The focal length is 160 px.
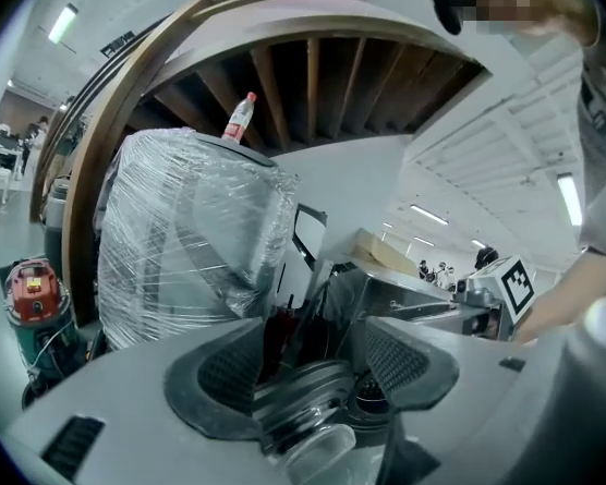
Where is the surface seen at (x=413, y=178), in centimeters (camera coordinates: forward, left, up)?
(261.9, -208.7, 123.4)

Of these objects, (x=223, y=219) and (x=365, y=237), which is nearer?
(x=223, y=219)

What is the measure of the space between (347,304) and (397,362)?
0.464m

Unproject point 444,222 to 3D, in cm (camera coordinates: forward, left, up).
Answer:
(331.6, -355.0, 49.9)

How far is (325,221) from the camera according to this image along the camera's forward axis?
4.480 ft

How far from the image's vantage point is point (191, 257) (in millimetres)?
382

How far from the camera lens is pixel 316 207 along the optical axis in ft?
5.599

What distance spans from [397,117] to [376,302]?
6.316 feet

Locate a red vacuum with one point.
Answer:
(32, 292)

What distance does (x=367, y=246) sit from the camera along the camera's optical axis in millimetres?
1253

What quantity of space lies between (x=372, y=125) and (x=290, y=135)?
2.945ft

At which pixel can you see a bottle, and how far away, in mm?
(241,120), 472 mm

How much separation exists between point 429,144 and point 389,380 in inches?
92.20

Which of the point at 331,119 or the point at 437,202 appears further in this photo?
the point at 437,202

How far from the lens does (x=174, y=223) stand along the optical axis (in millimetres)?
368

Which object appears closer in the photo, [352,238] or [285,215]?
[285,215]

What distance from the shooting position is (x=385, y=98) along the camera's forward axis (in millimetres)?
1046

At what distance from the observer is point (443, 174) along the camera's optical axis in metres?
2.131

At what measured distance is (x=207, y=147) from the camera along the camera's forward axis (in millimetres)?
370
